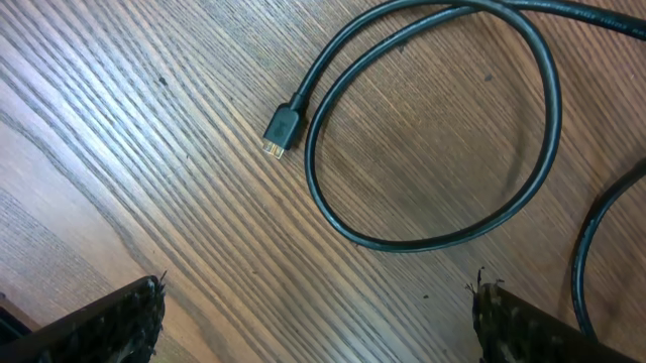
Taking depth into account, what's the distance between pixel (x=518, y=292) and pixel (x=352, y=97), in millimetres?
155 millimetres
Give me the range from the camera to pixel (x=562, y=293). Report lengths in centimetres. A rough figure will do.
20 centimetres
